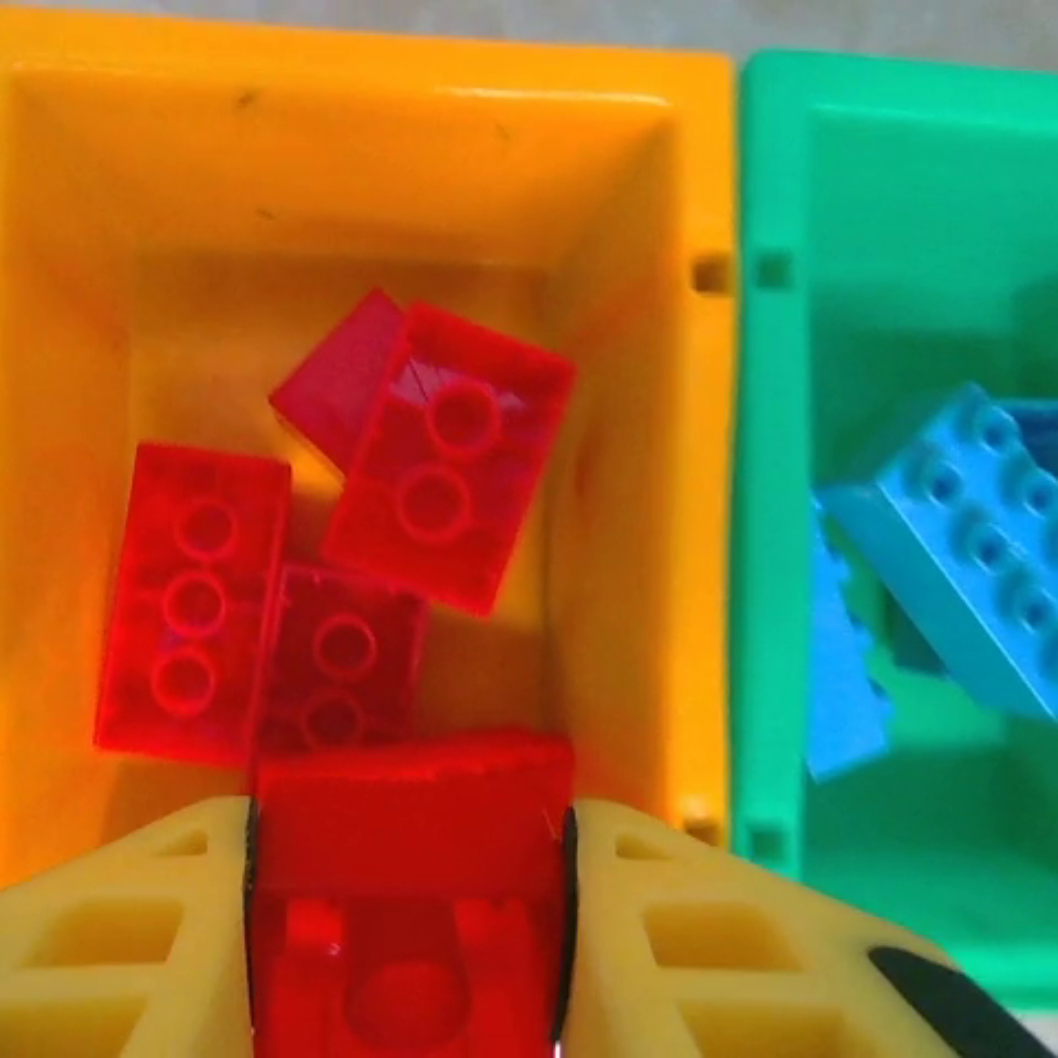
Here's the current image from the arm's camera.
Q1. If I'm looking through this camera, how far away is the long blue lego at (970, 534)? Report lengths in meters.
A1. Close to 0.166 m.

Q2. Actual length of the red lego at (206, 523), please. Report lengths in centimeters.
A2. Best guess, 6.3 cm.

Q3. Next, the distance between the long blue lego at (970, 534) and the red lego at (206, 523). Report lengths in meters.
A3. Looks like 0.152 m.

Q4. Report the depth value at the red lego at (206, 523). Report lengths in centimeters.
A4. I'd say 18.0 cm.

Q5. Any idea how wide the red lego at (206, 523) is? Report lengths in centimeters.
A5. 3.1 cm, roughly.

